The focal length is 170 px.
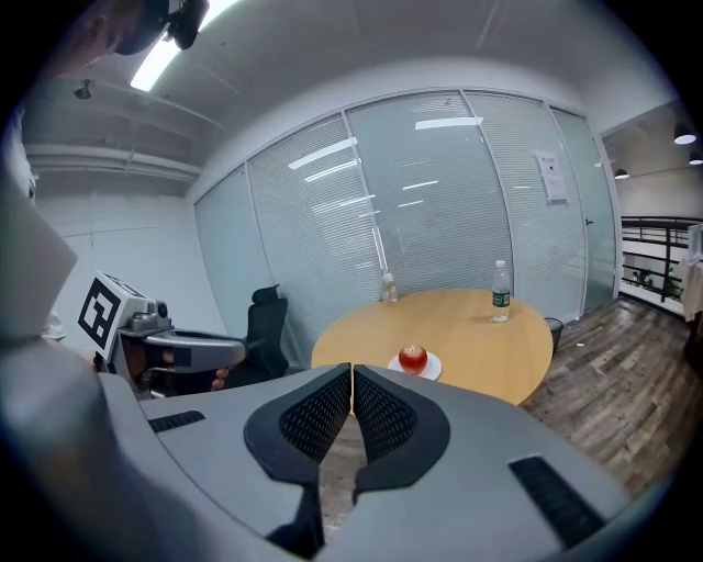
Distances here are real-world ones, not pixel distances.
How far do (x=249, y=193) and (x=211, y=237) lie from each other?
0.789 m

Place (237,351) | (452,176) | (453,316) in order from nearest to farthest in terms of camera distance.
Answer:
1. (237,351)
2. (453,316)
3. (452,176)

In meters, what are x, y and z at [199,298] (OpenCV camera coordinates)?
(-1.868, 0.202, 1.592)

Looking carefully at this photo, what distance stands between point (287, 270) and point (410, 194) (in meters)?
1.197

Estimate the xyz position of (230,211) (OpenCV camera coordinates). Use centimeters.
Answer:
(-132.1, -75.7, 147.3)

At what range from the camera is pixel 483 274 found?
1.092 metres

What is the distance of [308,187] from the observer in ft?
4.110

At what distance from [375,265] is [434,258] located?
44.9 cm

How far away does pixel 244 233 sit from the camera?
1475mm

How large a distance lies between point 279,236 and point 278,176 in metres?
0.565

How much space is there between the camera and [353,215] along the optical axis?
4.018 feet

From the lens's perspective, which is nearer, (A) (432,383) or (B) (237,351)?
(A) (432,383)

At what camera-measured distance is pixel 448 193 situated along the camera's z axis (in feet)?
3.426

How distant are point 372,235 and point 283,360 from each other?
48.29 inches

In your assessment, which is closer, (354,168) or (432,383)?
(432,383)

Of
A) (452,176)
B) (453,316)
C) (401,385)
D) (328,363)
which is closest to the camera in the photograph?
(401,385)

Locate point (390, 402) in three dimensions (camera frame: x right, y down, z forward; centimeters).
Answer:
(1.8, 5.9, 6.9)

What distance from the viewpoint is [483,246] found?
41.55 inches

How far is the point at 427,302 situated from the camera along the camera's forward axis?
885 millimetres

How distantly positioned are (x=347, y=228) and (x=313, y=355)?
951mm

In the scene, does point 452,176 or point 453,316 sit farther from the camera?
point 452,176

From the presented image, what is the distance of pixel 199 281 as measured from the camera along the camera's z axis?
1.624 meters

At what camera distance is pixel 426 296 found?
3.187 ft
